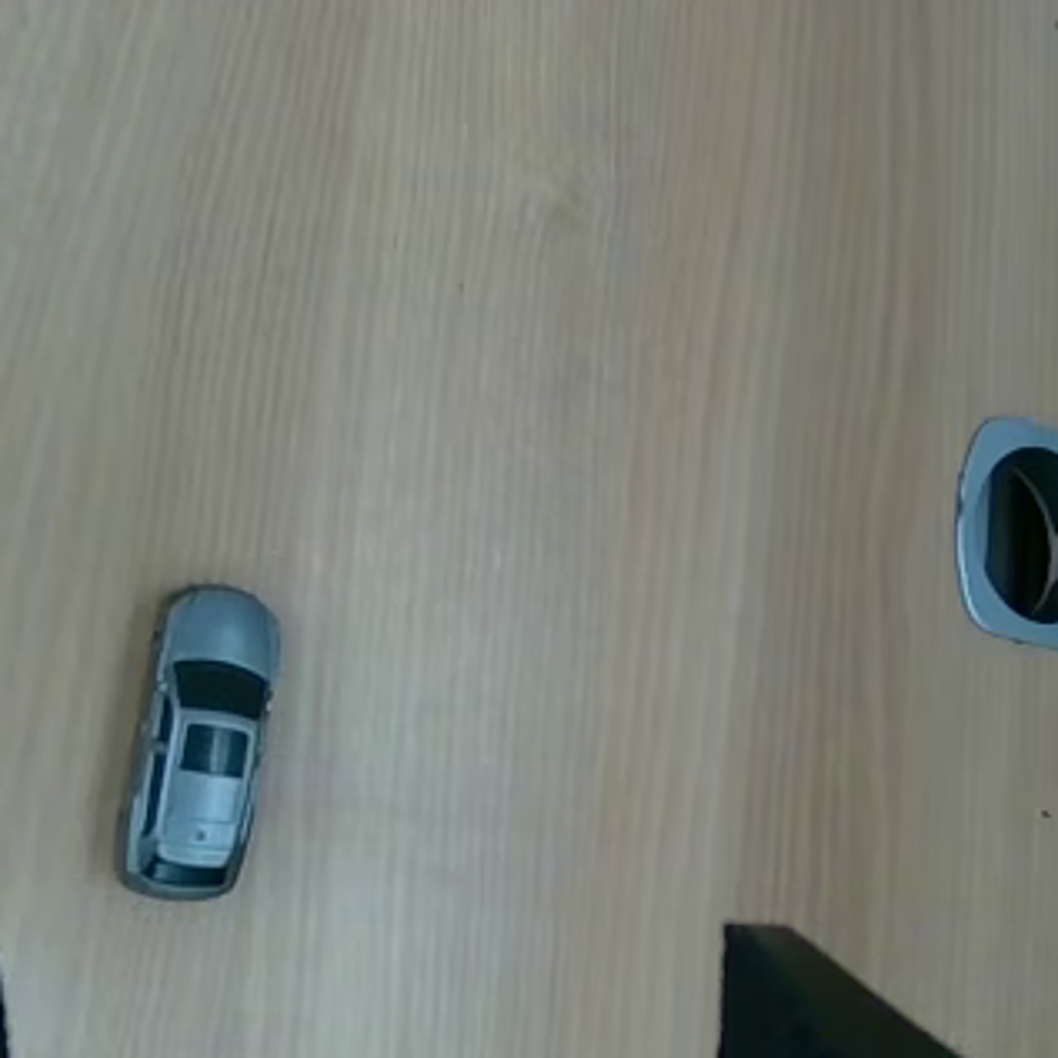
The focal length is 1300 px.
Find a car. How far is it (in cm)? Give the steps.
Location: (215, 652)
Endpoints: (174, 896), (227, 590)
Apparent size = √((227 − 174)² + (896 − 590)²) = 311 px
Actual size ≈ 6.7 cm
Depth = focal length × actual size ÷ apparent size = 1300 × 6.7 ÷ 311 = 28.0 cm
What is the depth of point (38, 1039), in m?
0.275
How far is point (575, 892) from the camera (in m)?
0.332
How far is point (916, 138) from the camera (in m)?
0.399
